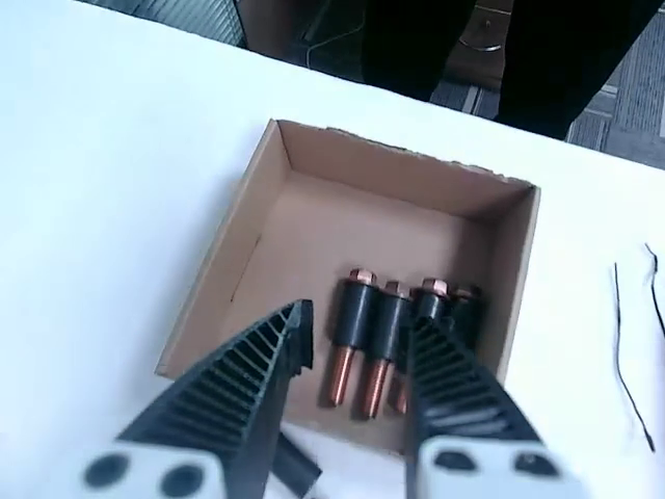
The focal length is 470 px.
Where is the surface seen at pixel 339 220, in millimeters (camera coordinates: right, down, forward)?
(-2, -18, 292)

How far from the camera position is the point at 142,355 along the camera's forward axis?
265mm

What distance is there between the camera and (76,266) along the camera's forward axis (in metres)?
0.287

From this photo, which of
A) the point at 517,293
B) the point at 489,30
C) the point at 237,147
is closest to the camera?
the point at 517,293

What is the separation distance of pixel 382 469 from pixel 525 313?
117 millimetres

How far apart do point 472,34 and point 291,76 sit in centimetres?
84.5

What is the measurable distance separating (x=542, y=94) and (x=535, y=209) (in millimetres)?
453

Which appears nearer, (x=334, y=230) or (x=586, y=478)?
(x=586, y=478)

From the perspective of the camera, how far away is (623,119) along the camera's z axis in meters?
1.078

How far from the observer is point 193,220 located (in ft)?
0.973

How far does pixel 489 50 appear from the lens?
1032 millimetres

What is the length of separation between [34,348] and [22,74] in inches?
8.29

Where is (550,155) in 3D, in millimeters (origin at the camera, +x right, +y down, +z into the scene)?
(137, -62, 308)

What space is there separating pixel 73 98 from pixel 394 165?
0.789ft

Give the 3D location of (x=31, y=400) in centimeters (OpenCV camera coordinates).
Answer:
(-17.0, 8.3, 25.7)

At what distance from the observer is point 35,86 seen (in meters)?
0.340

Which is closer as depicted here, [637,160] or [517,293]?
[517,293]

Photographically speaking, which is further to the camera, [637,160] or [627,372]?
[637,160]

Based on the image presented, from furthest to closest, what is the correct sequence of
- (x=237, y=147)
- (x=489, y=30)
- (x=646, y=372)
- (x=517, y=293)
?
1. (x=489, y=30)
2. (x=237, y=147)
3. (x=646, y=372)
4. (x=517, y=293)

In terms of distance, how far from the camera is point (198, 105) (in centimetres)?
33.1

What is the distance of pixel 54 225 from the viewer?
297mm

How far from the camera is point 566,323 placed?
0.265 m

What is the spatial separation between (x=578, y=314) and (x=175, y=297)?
234 mm
